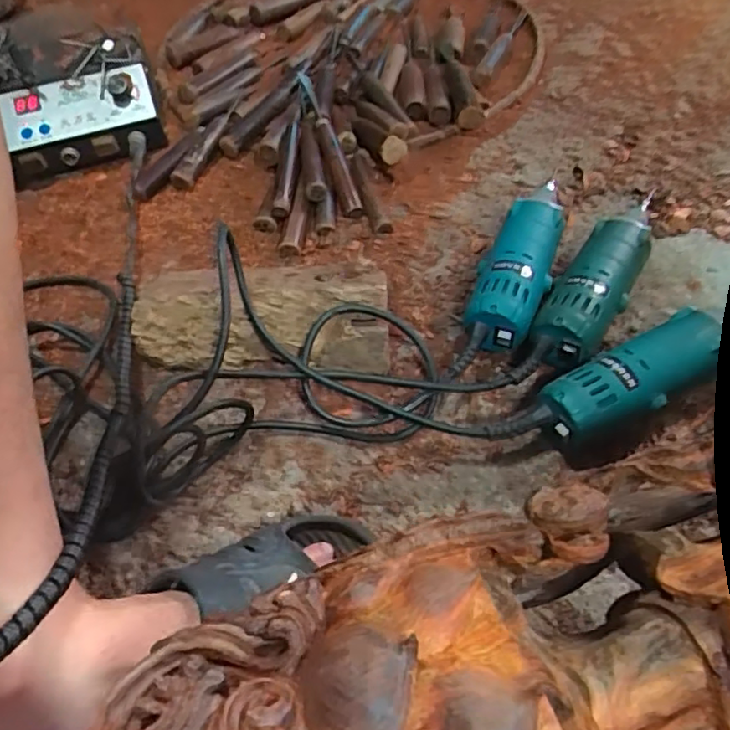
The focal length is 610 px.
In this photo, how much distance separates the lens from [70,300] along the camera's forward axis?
0.59 metres

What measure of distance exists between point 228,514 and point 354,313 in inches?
7.03

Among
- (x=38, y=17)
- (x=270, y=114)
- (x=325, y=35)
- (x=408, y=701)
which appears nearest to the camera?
(x=408, y=701)

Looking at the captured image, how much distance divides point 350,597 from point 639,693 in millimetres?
109

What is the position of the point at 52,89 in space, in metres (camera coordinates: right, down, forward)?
(-0.347, -0.306, 0.677)

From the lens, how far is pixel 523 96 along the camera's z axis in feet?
2.38

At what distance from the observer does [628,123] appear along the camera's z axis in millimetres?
699

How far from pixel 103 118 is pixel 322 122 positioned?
0.26m

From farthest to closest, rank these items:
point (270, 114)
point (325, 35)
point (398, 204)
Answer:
point (325, 35) → point (270, 114) → point (398, 204)

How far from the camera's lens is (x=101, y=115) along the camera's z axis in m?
0.69

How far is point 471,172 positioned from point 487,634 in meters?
0.54

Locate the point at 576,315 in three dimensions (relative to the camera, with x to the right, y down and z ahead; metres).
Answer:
(0.159, -0.037, 0.458)

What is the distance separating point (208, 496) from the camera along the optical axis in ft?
1.47

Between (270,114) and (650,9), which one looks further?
(650,9)

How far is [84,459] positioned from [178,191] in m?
0.32

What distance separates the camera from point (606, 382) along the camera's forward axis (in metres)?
0.42

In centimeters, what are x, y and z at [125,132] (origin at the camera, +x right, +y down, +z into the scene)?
(-26.8, -26.1, 68.5)

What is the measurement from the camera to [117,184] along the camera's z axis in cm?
68.9

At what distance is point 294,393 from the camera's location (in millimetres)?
494

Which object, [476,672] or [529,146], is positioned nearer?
[476,672]

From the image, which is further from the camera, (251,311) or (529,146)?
(529,146)

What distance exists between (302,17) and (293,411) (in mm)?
625

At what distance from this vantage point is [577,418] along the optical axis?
16.34 inches
